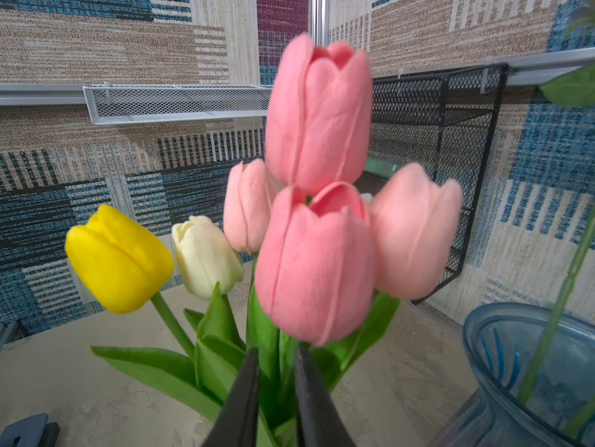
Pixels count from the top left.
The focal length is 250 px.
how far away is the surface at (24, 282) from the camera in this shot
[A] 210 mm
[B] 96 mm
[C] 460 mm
C

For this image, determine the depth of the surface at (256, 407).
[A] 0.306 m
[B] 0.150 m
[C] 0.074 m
C

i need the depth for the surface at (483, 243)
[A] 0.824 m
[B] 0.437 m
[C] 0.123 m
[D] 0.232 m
B

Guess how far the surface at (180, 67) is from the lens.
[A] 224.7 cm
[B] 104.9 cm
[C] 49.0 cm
C

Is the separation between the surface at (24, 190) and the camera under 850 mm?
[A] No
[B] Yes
B

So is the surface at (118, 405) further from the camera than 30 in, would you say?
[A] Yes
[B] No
B

